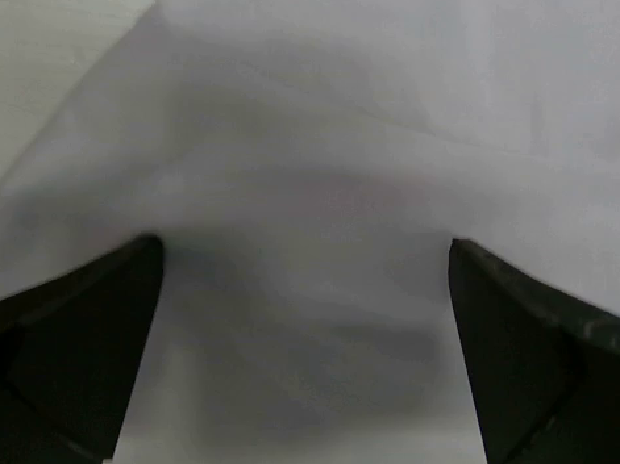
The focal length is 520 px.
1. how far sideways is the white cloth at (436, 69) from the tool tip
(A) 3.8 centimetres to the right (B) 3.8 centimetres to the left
(A)
